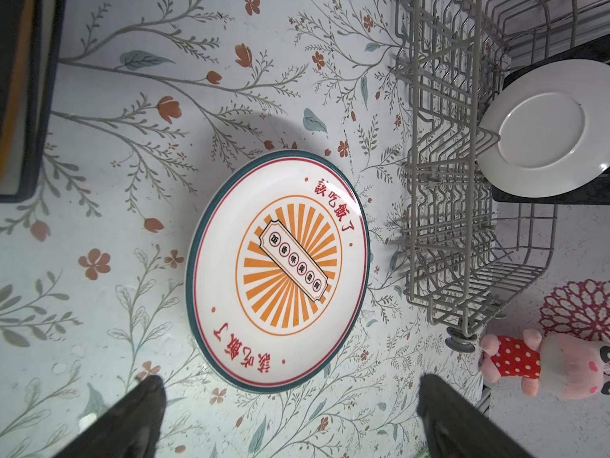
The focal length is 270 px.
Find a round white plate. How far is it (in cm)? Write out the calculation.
Location: (563, 115)
Opposite edges: (521, 77), (591, 179)
Size in pixels = sqrt((591 - 521)^2 + (179 - 77)^2) = 124 px
Physical size ≈ 15.9 cm
Distance from the camera = focal length * physical size / size in pixels = 270 * 15.9 / 124 = 34.6 cm
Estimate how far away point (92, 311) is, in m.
0.161
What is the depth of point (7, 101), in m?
0.105
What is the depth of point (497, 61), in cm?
47.5
